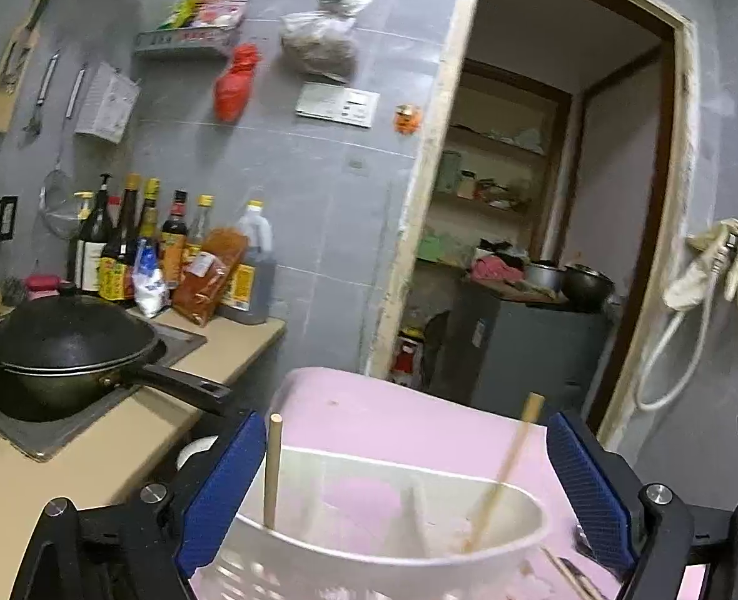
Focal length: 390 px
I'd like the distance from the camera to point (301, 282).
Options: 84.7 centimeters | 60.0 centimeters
84.7 centimeters
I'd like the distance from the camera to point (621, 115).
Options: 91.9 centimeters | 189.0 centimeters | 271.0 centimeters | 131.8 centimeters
131.8 centimeters
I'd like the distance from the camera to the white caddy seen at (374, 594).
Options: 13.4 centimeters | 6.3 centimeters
13.4 centimeters
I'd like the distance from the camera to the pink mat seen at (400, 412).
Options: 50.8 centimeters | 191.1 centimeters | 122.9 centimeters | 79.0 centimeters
50.8 centimeters
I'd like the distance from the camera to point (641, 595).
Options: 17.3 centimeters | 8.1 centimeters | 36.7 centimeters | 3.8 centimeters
3.8 centimeters
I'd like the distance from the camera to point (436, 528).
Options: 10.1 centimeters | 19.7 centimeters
19.7 centimeters
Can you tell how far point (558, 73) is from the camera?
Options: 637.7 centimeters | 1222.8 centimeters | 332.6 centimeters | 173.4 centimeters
173.4 centimeters
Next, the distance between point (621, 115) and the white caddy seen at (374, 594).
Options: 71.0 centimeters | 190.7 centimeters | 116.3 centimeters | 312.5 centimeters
190.7 centimeters
